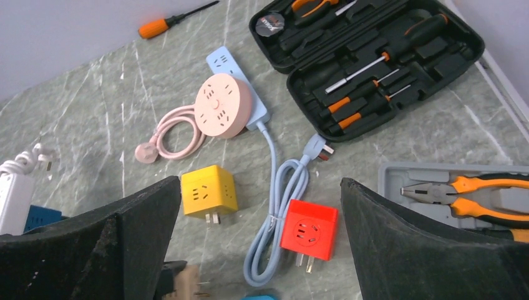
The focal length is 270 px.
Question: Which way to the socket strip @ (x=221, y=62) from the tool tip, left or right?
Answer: Left

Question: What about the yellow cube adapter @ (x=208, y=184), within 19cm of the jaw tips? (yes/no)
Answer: No

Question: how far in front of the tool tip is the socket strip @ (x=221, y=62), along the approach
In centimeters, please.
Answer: Approximately 35cm

